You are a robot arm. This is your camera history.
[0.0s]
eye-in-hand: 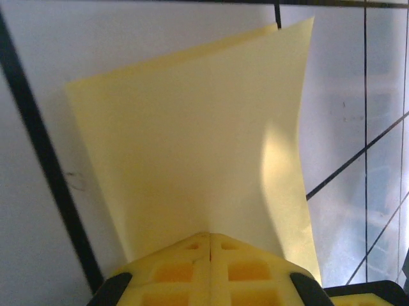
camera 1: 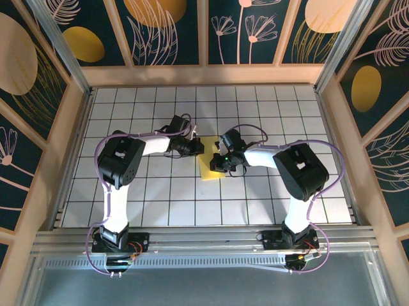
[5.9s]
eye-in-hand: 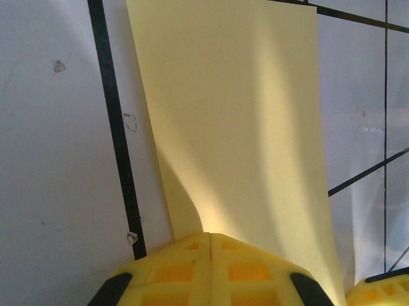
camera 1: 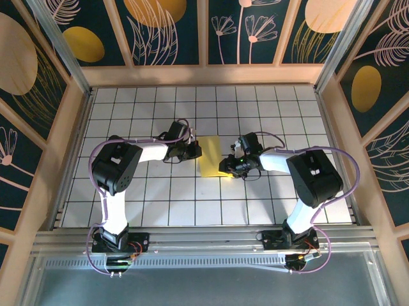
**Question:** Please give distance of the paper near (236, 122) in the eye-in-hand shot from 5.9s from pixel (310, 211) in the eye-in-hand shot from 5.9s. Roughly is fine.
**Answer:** 72 millimeters.

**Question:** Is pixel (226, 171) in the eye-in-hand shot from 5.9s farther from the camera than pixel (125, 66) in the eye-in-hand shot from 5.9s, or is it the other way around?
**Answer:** Pixel (226, 171) in the eye-in-hand shot from 5.9s.

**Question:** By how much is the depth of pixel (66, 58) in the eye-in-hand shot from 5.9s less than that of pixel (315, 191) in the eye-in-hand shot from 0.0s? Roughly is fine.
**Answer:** 84 millimeters.

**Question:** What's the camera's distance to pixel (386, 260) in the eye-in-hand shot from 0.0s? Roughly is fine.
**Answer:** 265 millimeters.

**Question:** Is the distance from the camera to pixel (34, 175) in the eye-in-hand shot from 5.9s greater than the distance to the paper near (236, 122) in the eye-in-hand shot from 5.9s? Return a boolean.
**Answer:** False

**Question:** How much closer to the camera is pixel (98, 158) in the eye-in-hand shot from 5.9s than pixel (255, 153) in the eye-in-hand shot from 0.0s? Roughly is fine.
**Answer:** 38 millimeters.

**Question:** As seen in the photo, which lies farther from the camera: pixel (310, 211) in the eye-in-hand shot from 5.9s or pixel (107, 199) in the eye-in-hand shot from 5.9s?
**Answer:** Pixel (310, 211) in the eye-in-hand shot from 5.9s.

